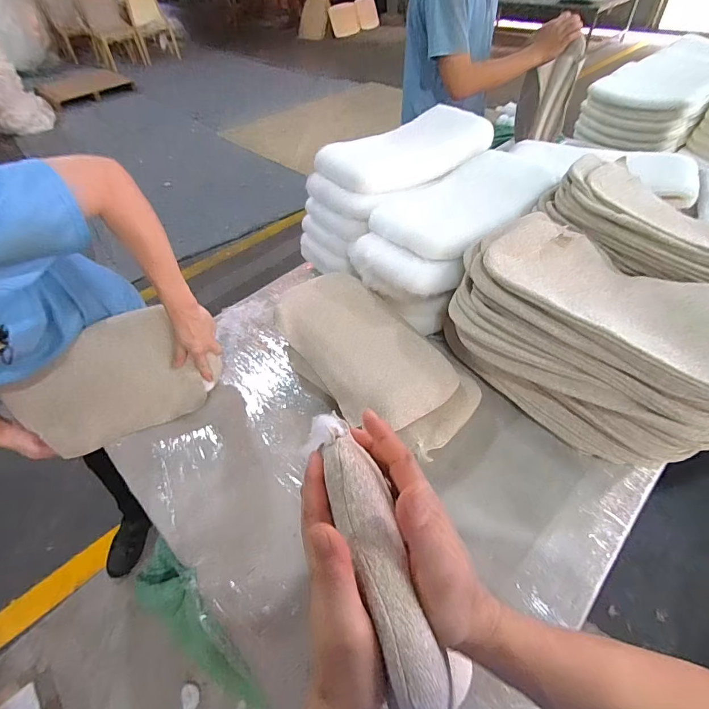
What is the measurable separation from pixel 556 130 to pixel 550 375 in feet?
3.534

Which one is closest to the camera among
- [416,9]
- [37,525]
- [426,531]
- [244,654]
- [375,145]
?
[426,531]

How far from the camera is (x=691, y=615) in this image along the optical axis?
1.249 metres

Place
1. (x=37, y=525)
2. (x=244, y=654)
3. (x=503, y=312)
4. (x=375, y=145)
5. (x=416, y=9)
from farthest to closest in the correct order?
1. (x=37, y=525)
2. (x=416, y=9)
3. (x=375, y=145)
4. (x=503, y=312)
5. (x=244, y=654)

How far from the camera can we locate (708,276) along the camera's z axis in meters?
0.736

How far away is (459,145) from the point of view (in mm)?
1082

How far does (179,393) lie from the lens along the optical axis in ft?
2.955

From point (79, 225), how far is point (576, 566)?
3.077 feet

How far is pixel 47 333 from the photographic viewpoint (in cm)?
73.4

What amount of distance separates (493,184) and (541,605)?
891 millimetres

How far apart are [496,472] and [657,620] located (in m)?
0.987

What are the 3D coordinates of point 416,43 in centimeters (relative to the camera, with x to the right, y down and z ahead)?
(19.1, -95.7, 126.2)

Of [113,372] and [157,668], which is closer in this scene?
[113,372]

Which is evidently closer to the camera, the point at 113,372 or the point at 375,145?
the point at 113,372

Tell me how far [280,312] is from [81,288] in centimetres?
38.3

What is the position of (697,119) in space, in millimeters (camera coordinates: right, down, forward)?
(1674, -1148, 1998)

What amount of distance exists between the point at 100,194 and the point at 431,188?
2.268ft

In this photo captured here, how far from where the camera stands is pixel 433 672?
0.814ft

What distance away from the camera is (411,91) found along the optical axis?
1392 mm

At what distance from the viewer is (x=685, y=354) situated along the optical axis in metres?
0.616

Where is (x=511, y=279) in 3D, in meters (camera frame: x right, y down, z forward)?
(0.270, -0.129, 0.708)

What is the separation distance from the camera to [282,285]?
1205 mm

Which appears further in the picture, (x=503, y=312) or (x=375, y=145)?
(x=375, y=145)
